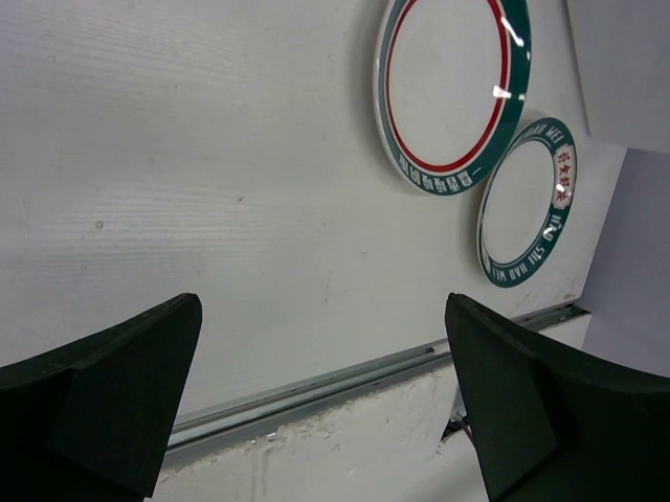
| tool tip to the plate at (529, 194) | 42.6 centimeters |
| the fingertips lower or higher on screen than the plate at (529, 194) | lower |
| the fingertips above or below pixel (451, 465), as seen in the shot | above |
